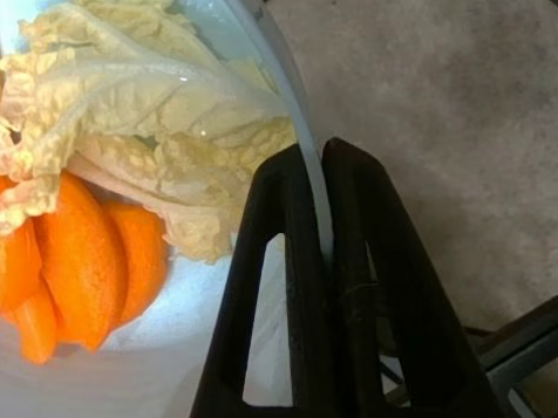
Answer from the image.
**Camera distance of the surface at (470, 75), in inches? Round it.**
28

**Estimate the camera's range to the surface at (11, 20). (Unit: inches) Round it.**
5

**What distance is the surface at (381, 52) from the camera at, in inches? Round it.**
28

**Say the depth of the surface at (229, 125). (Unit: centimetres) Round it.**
14

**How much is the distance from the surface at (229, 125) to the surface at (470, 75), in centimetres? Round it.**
61

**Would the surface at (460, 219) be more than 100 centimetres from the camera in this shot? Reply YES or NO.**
NO

